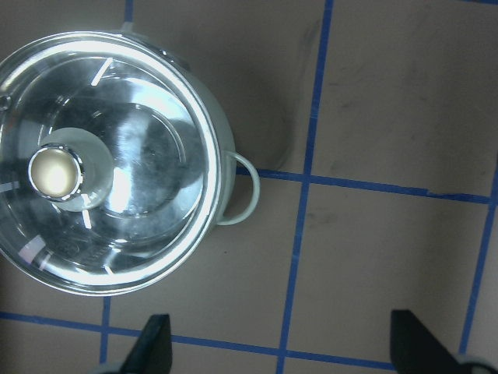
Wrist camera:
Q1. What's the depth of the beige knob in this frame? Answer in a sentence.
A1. The distance from the camera to the beige knob is 26.8cm.

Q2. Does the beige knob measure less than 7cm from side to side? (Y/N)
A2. Y

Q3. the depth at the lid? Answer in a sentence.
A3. In camera coordinates, the lid has a depth of 29.1cm.

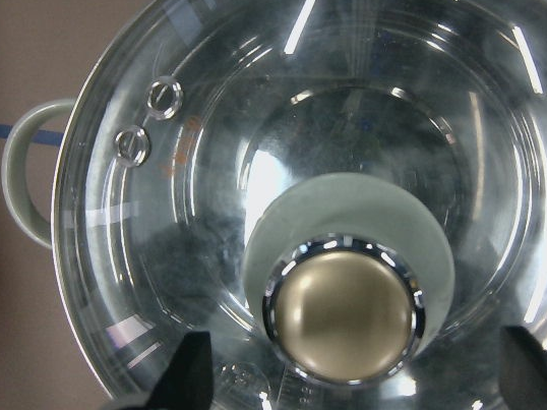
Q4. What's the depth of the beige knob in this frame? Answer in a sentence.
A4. The distance from the camera to the beige knob is 12.2cm.

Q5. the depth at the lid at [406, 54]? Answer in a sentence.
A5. In camera coordinates, the lid at [406, 54] has a depth of 23.9cm.

